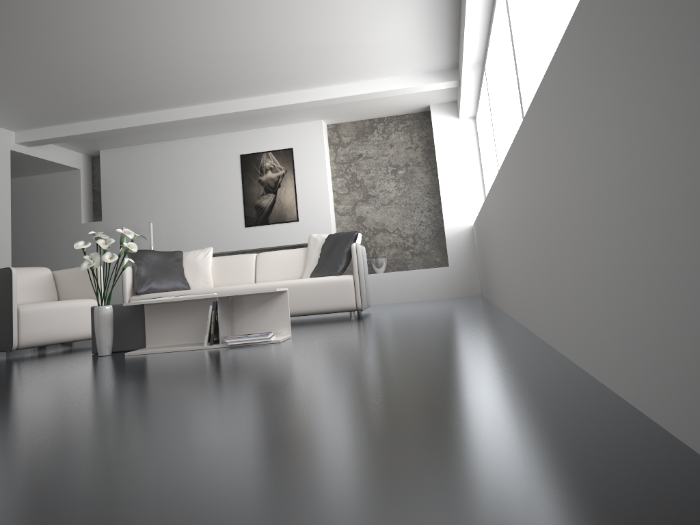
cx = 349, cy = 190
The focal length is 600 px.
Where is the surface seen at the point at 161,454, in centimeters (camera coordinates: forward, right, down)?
(124, -39, 54)

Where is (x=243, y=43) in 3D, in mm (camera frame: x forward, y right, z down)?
(5373, -955, -1311)

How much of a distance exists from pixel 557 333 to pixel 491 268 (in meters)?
2.98

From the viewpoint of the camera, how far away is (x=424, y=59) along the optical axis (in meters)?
6.21

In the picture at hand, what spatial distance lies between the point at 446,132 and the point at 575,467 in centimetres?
705

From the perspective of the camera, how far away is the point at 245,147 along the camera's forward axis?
8240 millimetres

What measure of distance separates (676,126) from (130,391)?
1990 millimetres

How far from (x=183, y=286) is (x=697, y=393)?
546 centimetres

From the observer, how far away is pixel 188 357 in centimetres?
321

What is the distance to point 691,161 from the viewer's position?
833mm

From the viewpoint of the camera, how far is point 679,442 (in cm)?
100

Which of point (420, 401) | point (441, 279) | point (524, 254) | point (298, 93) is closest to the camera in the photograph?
point (420, 401)

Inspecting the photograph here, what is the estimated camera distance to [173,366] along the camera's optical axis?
9.28 ft

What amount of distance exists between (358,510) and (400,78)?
6067 mm

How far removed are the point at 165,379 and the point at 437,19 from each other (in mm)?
3925

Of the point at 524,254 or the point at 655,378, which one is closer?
the point at 655,378

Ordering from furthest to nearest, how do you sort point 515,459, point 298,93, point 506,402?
point 298,93
point 506,402
point 515,459

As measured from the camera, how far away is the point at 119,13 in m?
4.60

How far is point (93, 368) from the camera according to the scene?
3.12 m

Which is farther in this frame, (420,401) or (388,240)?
(388,240)

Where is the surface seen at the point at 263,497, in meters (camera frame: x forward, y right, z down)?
(0.92, -0.13, 0.47)

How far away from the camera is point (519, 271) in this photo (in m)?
3.08

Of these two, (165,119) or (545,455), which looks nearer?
(545,455)
